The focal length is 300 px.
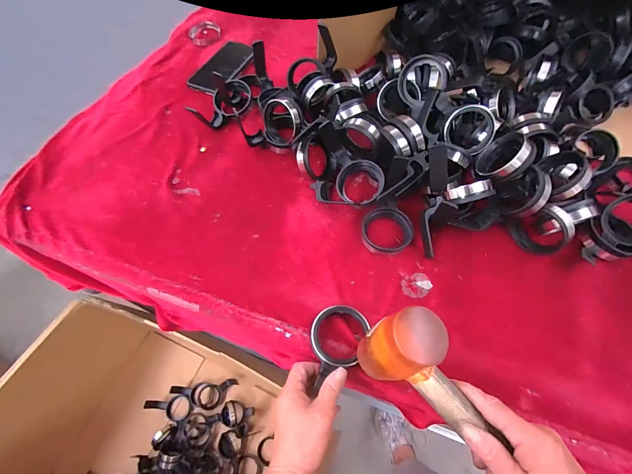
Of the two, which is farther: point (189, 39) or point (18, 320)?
point (18, 320)

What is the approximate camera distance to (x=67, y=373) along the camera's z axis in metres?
0.795

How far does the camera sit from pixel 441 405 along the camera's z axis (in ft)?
0.881

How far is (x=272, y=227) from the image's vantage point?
1.465ft

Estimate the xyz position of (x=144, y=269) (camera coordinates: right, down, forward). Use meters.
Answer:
(-0.231, 0.043, 0.402)

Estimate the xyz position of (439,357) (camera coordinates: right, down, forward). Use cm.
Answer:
(10.4, 10.1, 25.1)

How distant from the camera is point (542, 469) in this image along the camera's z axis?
0.223 metres

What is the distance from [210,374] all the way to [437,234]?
886mm

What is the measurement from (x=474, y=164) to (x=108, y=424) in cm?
121.4

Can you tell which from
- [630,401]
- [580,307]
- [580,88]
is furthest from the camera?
[580,88]

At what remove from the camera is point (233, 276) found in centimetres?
40.6

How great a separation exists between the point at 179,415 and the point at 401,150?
996 millimetres

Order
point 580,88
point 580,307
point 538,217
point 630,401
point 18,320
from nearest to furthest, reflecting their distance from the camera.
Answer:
point 630,401 < point 580,307 < point 538,217 < point 580,88 < point 18,320

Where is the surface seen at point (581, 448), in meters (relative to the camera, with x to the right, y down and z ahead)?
(0.283, 0.225, 0.320)

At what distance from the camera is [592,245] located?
16.93 inches

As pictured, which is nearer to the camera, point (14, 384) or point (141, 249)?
point (141, 249)

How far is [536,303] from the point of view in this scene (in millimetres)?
399

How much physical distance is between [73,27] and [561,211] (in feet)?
5.870

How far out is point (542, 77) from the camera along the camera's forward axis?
0.556 m

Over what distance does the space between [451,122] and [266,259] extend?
34.1cm

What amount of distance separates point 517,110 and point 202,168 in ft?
1.891

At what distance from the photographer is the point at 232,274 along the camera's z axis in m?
0.408

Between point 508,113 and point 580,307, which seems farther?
point 508,113
